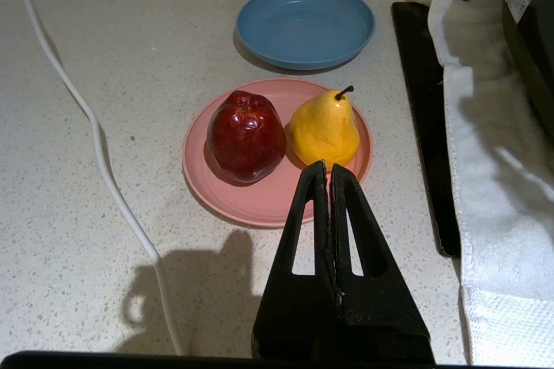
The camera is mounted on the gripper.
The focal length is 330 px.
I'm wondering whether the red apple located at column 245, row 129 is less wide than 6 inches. yes
